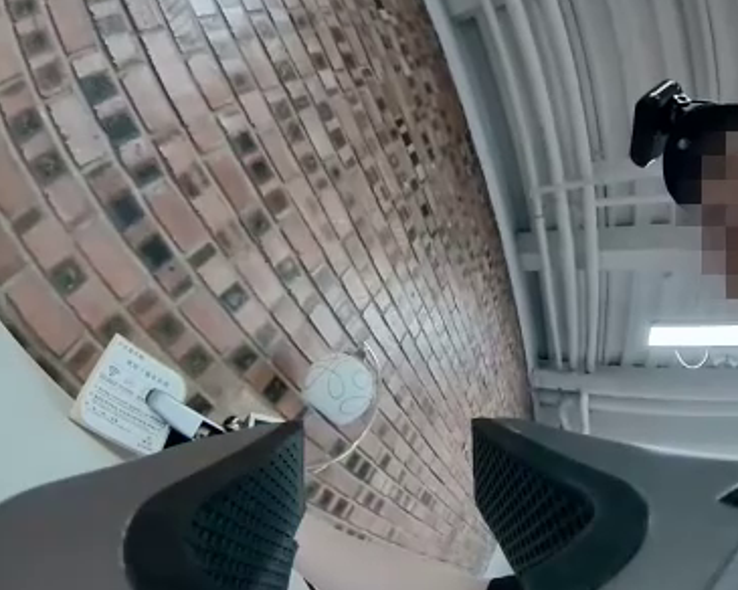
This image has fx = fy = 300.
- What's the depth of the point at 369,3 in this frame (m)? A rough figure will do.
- 0.66 m
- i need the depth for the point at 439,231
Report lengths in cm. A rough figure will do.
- 106 cm
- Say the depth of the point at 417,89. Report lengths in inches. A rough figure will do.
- 34 in
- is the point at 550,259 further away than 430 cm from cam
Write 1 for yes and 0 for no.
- 0
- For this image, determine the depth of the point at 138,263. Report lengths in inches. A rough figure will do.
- 16 in
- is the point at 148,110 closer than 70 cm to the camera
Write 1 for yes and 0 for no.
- 1
